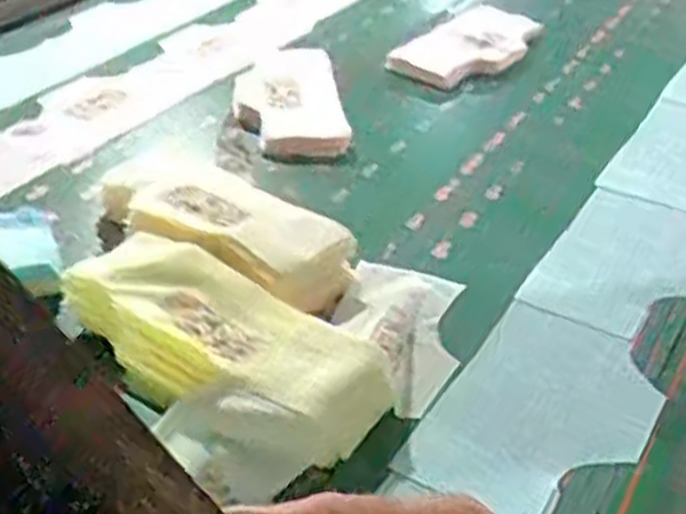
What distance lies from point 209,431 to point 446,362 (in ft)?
0.88

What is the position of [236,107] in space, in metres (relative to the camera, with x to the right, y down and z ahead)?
(-0.151, -0.210, 1.268)

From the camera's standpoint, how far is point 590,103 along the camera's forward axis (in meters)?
1.35

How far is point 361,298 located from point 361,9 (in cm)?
88.1

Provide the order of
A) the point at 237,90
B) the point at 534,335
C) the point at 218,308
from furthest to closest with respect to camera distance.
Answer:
the point at 237,90
the point at 534,335
the point at 218,308

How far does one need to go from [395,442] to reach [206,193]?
35.1cm

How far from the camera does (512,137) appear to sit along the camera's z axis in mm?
1258

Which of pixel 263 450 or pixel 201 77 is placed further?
pixel 201 77

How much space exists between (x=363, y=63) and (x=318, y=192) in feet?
2.14

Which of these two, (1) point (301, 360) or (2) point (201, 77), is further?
(2) point (201, 77)

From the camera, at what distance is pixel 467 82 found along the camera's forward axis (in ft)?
4.51

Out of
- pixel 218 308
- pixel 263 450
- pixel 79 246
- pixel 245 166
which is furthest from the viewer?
pixel 245 166

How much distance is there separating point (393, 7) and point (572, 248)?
815 millimetres

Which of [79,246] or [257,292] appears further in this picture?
[79,246]

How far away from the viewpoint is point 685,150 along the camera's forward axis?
1340 mm

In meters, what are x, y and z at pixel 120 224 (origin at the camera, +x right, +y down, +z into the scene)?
(-0.251, -0.037, 1.008)

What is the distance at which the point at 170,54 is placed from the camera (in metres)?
1.48

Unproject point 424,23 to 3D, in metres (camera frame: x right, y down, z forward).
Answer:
(0.147, -0.422, 1.641)

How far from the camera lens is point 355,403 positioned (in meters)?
0.74

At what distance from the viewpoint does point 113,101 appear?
1284 mm

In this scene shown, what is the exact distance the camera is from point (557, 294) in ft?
3.08

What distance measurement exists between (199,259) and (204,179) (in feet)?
0.66

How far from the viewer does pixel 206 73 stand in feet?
4.56
